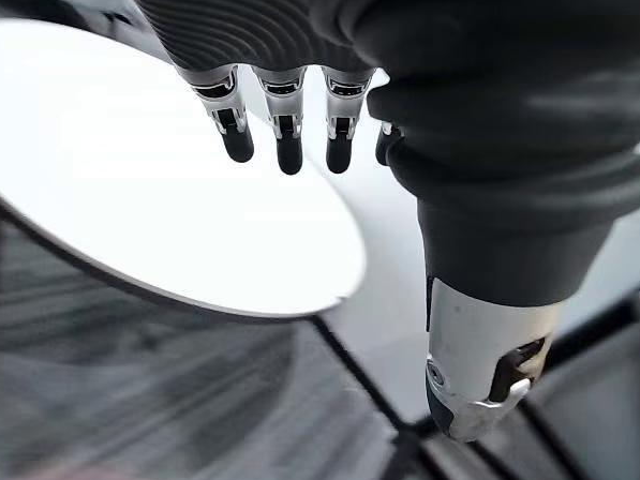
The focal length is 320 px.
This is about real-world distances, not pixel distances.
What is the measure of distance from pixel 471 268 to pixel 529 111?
0.04 meters

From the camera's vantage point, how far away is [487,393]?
0.10m

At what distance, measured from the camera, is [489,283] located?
7.1 cm

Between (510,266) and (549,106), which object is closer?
(549,106)

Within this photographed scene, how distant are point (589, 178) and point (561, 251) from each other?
0.048ft

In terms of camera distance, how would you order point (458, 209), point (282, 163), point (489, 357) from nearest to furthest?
point (458, 209) → point (489, 357) → point (282, 163)

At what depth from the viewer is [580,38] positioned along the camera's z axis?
40mm

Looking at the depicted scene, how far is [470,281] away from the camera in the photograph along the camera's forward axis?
74 millimetres

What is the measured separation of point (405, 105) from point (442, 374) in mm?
83

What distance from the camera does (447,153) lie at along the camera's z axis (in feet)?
0.19

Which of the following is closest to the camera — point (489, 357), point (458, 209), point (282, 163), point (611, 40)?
point (611, 40)

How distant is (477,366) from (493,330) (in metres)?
0.02

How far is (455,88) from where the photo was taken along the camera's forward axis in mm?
49

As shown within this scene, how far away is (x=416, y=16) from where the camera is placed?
0.05m

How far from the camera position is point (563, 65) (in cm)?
4.2

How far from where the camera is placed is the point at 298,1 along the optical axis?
0.07 m

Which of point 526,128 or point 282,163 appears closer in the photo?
point 526,128

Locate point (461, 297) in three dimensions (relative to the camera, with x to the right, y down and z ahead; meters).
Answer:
(0.035, 0.014, 0.079)

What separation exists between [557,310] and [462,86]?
0.06 meters

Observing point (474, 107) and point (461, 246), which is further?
point (461, 246)

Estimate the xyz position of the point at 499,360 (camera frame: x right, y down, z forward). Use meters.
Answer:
(0.048, 0.032, 0.086)

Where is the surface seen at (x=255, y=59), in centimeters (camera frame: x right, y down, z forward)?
(-1.7, -4.9, 9.0)
